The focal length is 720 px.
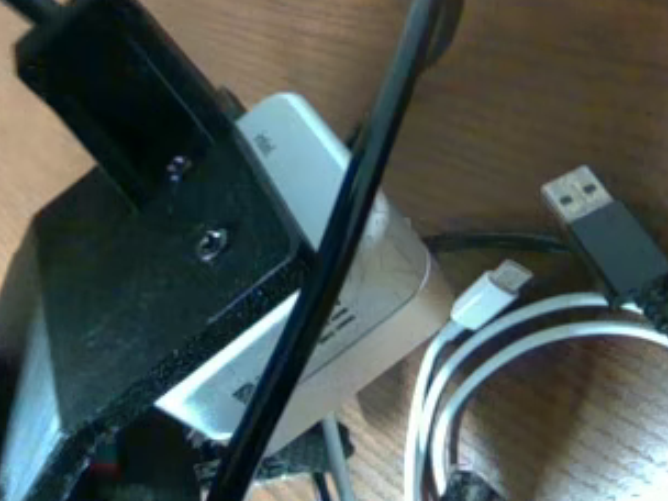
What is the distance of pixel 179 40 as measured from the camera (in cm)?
28.4

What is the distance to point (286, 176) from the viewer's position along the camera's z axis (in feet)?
0.333

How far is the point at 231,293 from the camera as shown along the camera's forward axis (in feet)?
0.315

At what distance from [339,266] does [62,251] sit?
2.08 inches

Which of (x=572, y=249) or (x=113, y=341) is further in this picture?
(x=572, y=249)

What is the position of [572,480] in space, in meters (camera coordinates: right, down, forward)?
(0.058, 0.057, 0.176)

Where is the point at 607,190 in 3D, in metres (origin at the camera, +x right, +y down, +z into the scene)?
(0.063, -0.014, 0.171)

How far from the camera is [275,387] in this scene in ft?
0.327

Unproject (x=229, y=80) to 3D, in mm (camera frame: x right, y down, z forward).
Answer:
(-39, -62, 263)

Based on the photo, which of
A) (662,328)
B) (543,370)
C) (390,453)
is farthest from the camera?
(390,453)

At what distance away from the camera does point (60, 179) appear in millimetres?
353

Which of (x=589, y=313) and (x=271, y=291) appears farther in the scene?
(x=589, y=313)

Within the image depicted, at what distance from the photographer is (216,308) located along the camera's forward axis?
0.096m

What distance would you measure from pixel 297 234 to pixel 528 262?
0.345 feet

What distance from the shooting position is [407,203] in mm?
210

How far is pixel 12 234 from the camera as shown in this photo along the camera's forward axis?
0.393 meters

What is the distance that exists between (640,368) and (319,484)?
0.109 metres

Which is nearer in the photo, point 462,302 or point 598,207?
point 598,207

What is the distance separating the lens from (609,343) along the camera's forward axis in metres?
0.171

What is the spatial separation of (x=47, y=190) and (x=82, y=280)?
275mm

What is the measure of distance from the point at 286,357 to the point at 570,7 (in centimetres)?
12.5

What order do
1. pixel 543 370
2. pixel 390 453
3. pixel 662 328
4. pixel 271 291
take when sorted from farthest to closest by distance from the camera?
1. pixel 390 453
2. pixel 543 370
3. pixel 662 328
4. pixel 271 291

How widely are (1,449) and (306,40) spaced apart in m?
0.164
